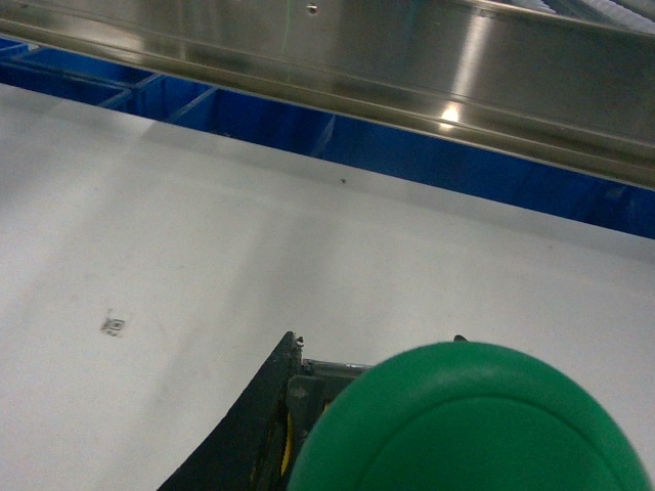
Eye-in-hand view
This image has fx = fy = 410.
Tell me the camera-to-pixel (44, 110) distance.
0.43 meters

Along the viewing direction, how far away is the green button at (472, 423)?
0.06 meters

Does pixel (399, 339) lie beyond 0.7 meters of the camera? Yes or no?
No

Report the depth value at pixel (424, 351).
0.07 meters

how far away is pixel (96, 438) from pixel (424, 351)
0.24 meters

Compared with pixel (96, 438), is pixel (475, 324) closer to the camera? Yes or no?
No

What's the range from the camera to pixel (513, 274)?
0.36 meters

